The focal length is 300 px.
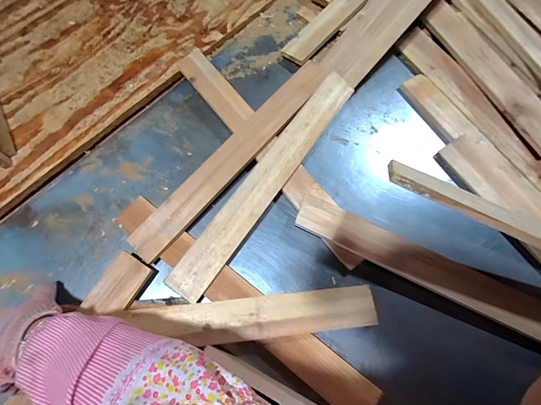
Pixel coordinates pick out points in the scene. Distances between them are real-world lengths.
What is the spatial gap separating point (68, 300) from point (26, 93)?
433mm

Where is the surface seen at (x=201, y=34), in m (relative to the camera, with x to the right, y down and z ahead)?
(-0.155, -0.380, 0.660)

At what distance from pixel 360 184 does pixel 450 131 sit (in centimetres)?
20.7

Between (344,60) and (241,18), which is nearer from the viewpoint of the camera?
(344,60)

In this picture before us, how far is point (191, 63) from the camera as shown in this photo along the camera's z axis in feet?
1.983

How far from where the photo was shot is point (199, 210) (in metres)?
0.504

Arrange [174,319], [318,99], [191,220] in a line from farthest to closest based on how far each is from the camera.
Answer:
[318,99] → [191,220] → [174,319]

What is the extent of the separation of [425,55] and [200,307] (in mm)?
664

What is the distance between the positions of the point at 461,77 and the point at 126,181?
68.8 centimetres

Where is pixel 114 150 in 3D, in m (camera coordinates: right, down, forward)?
(-0.304, -0.101, 0.568)

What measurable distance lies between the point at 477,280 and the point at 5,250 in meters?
0.771

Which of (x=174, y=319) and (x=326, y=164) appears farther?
(x=326, y=164)

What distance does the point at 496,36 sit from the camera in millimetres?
616

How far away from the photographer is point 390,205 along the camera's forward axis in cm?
56.0

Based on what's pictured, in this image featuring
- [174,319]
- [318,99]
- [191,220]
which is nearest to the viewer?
[174,319]

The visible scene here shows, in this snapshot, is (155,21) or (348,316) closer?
(348,316)

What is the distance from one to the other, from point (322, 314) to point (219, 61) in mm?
559

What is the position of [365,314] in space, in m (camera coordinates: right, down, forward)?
(0.146, 0.172, 0.468)

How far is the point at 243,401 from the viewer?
0.757ft

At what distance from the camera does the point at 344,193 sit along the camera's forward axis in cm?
56.6

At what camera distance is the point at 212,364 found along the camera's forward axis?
0.266 metres

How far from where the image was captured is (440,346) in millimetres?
495

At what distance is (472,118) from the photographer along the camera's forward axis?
1.945ft
